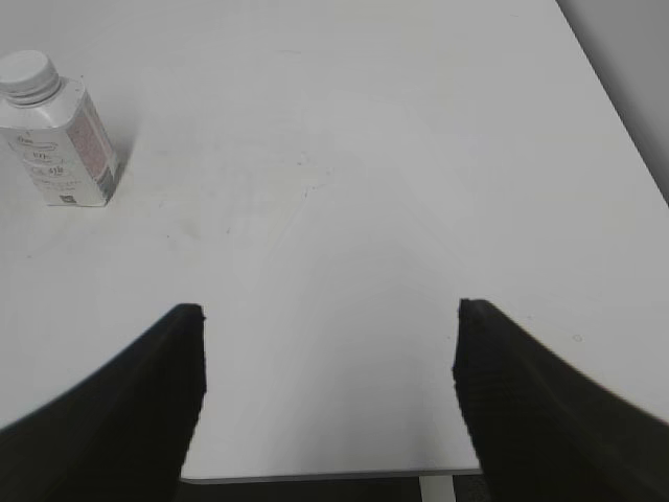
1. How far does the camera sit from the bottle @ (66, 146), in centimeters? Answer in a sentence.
It's roughly 39.2 centimetres from the lens.
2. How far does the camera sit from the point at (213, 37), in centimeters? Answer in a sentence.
It's roughly 59.5 centimetres from the lens.
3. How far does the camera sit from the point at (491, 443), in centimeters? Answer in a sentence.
It's roughly 10.0 centimetres from the lens.
